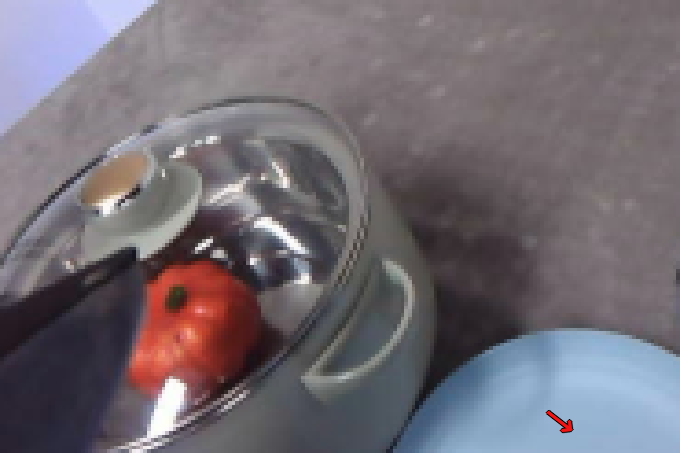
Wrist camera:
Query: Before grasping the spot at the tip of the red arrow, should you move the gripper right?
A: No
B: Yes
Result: B: Yes
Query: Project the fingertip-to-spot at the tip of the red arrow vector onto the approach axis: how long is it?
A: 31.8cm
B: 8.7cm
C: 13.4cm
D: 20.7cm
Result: D: 20.7cm
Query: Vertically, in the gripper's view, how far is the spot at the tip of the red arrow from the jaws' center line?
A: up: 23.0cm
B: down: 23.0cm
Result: B: down: 23.0cm
